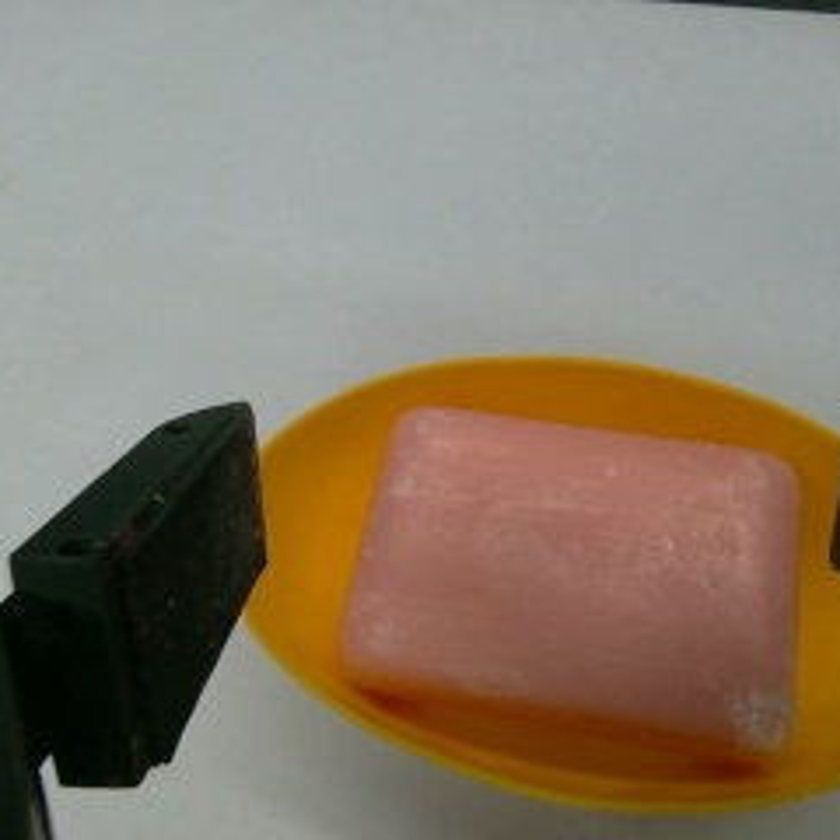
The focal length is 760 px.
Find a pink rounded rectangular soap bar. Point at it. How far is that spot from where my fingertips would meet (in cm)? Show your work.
Where the fingertips would meet: pixel (545, 463), depth ≈ 11.2 cm
Pink rounded rectangular soap bar: pixel (572, 596), depth ≈ 12.5 cm
Forward = object depth − fingertip depth = 12.5 − 11.2 = 1.3 cm
Right of the fingertips ≈ 0.6 cm
Down from the fingertips ≈ 2.3 cm
Straight-line distance = √(forward² + right² + down²) = √(1.3² + 0.6² + 2.3²) = 2.7 cm
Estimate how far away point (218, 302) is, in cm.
23.4
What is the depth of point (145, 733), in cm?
6.9
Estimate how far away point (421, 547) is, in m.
0.131
